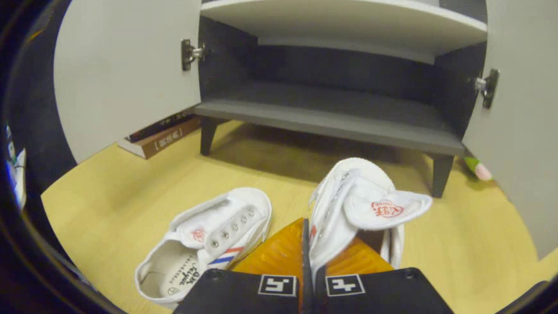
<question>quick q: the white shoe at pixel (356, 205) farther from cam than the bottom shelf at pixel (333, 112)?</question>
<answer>No</answer>
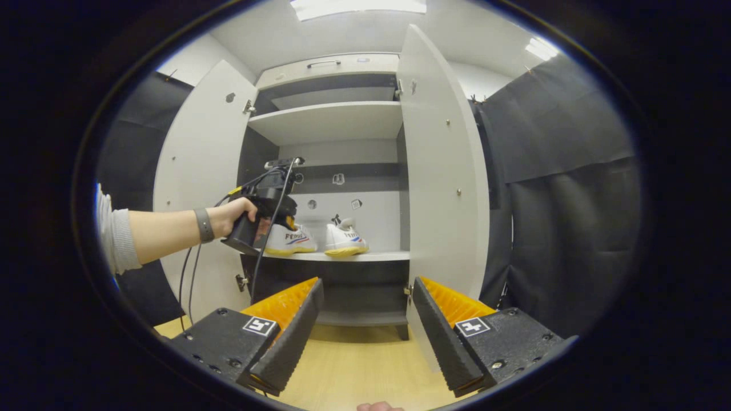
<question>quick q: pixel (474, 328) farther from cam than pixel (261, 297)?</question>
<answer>No</answer>
